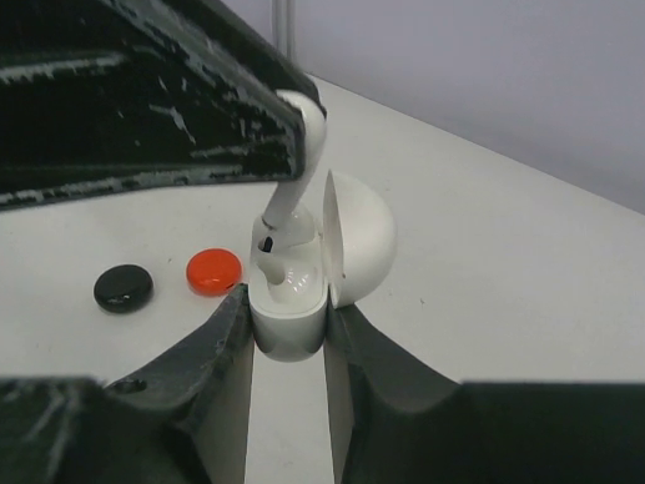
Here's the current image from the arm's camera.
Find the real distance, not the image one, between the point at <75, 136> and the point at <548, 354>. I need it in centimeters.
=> The distance from the point at <75, 136> to the point at <548, 354> is 39.2 centimeters.
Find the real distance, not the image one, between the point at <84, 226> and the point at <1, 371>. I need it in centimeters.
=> The distance from the point at <84, 226> to the point at <1, 371> is 17.8 centimeters.
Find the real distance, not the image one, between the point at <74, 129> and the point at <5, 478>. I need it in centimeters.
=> The distance from the point at <74, 129> to the point at <5, 478> is 7.2 centimeters.
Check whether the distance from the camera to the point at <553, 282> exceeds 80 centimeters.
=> no
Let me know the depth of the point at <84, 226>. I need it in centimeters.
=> The distance from the camera to the point at <84, 226> is 48.6 centimeters.
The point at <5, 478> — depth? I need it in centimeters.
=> In camera coordinates, the point at <5, 478> has a depth of 2.9 centimeters.
